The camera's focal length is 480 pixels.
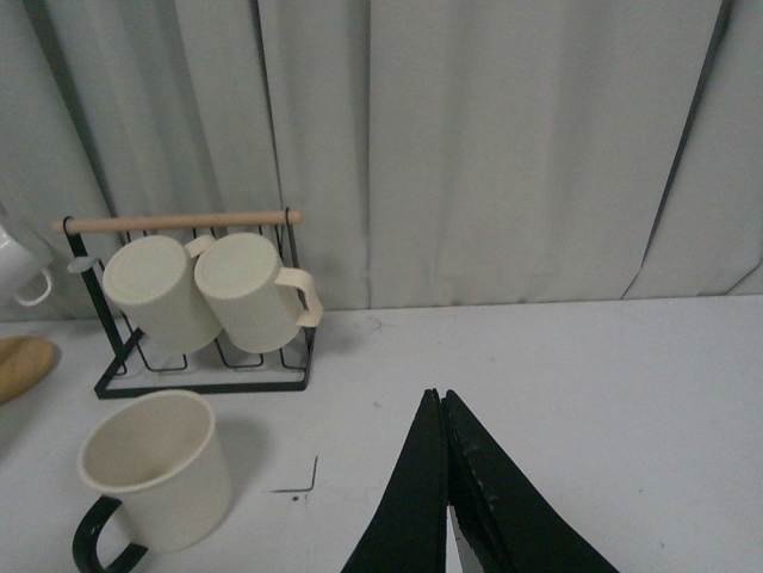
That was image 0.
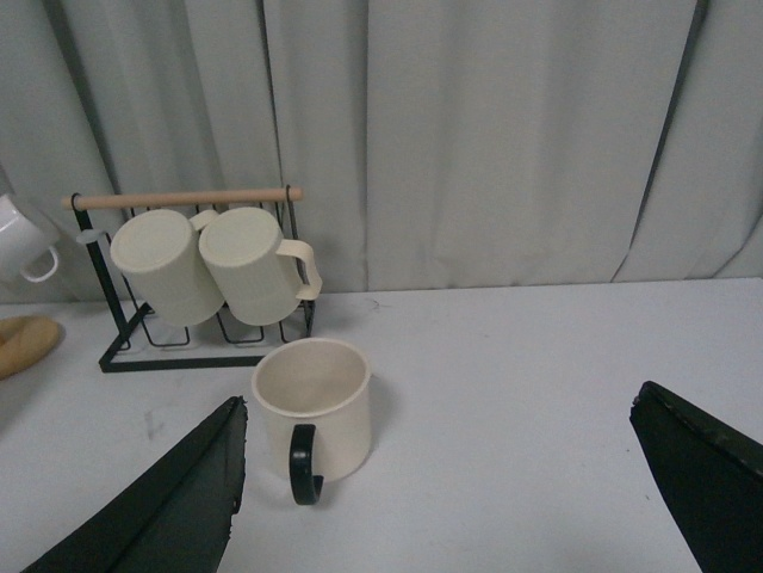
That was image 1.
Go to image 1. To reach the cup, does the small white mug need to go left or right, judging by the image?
Right
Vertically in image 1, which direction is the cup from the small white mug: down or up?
Down
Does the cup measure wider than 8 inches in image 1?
No
